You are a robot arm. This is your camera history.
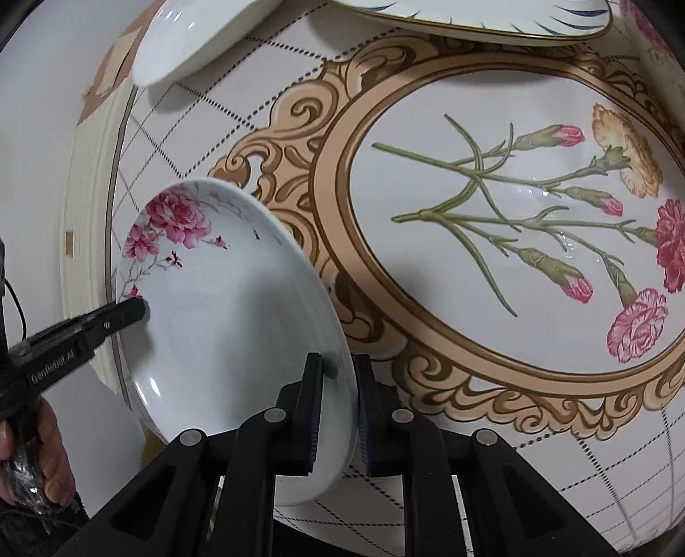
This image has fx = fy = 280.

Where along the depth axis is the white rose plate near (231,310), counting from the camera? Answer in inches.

Around 5.6 inches.

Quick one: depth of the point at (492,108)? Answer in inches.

Around 3.6 inches.

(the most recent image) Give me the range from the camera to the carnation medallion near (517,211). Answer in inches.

Around 3.8 inches.

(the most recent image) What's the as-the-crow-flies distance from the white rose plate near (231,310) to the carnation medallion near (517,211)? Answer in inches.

Around 5.9 inches.

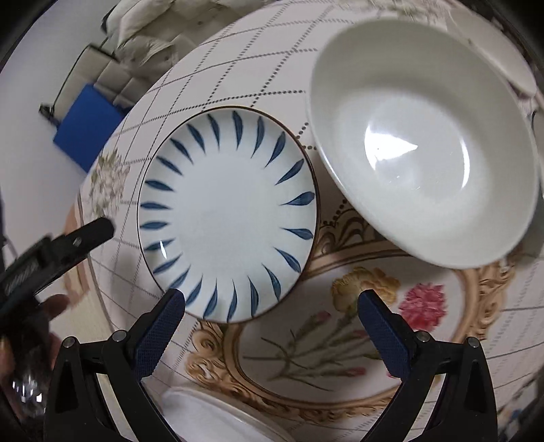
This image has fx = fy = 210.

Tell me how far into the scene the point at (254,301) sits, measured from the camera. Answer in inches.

Around 6.1 inches.

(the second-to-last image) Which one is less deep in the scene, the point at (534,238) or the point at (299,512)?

The point at (534,238).

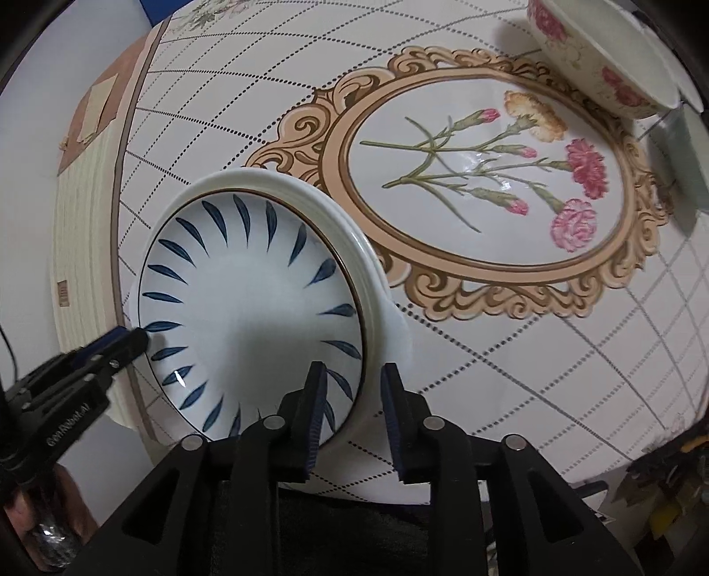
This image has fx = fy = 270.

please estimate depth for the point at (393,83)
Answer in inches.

Around 5.9 inches.

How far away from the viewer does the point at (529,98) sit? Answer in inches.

Around 5.1 inches.

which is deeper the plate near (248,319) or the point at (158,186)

The point at (158,186).

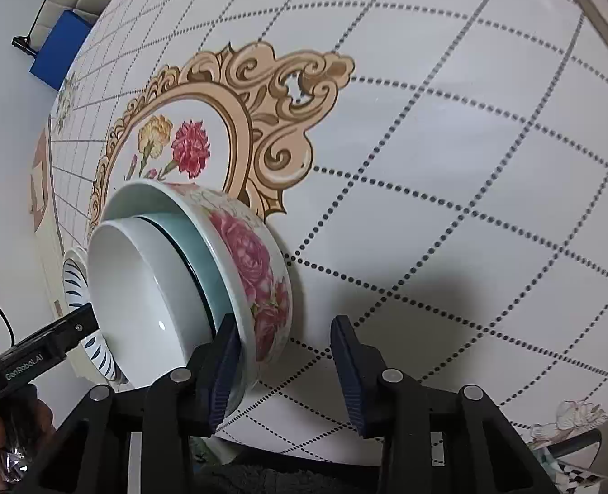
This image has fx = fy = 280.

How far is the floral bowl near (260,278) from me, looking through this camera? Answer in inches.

Around 4.9 inches.

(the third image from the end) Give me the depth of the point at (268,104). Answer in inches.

Around 6.5 inches.

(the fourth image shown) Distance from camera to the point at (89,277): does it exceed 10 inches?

No.

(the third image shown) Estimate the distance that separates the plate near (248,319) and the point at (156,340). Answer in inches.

Around 3.6 inches.

